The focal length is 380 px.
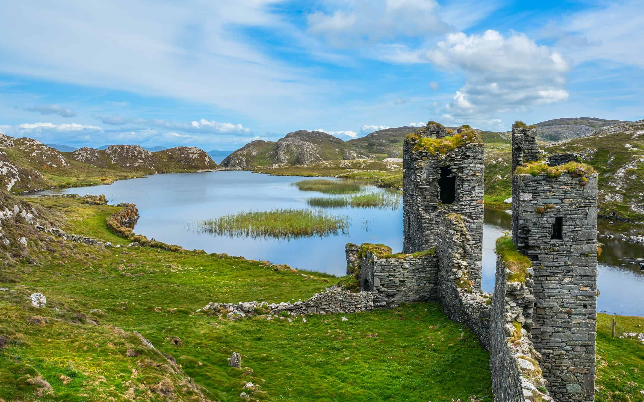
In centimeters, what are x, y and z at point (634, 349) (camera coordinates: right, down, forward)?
(1901, 906, 2273)

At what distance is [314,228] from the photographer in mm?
59714

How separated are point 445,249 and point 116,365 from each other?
14681 millimetres

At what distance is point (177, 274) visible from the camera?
107 ft

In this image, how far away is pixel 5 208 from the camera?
34160 mm

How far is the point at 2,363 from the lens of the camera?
33.1 feet

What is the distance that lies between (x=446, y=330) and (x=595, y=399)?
723 cm

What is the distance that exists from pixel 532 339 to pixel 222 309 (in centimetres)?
1618

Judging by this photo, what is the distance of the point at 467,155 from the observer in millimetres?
21876

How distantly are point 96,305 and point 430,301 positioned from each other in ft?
58.2

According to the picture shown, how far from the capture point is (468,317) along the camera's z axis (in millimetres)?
16062

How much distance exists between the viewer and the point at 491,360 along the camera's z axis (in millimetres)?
12681

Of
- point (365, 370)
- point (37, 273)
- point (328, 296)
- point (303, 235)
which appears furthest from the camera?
point (303, 235)

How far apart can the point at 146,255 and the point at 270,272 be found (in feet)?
45.9

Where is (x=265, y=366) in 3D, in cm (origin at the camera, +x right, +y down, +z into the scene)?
(-227, 667, 1531)

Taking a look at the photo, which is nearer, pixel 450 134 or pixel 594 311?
pixel 594 311

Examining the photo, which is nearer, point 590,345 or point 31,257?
point 590,345

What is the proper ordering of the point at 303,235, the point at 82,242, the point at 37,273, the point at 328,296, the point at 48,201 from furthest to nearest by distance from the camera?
1. the point at 48,201
2. the point at 303,235
3. the point at 82,242
4. the point at 37,273
5. the point at 328,296

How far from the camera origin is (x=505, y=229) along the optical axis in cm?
6090

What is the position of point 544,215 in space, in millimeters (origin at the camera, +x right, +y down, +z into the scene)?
(7292, 489, 12347)

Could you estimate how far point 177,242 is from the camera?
53.8m

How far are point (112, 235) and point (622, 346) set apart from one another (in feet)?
177

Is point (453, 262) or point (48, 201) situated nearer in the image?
point (453, 262)
